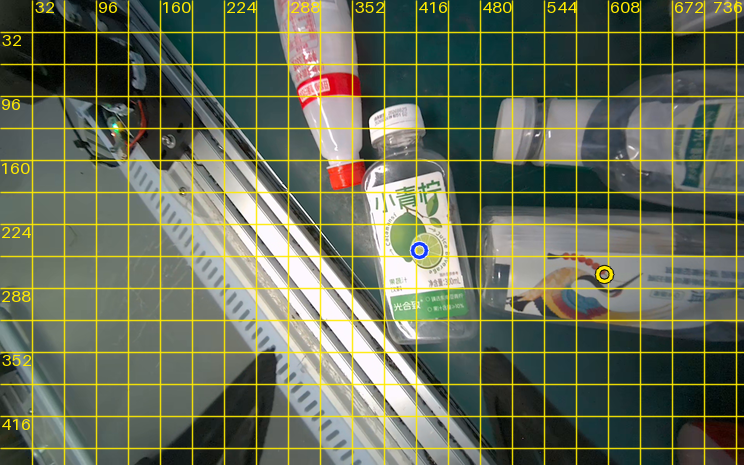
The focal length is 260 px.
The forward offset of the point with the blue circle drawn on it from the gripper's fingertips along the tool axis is 91 millimeters.
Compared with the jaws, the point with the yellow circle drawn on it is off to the right.
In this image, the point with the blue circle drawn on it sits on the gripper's right.
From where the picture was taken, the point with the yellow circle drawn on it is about 133 millimeters away.
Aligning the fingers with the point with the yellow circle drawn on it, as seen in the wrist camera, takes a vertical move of 2 millimeters up.
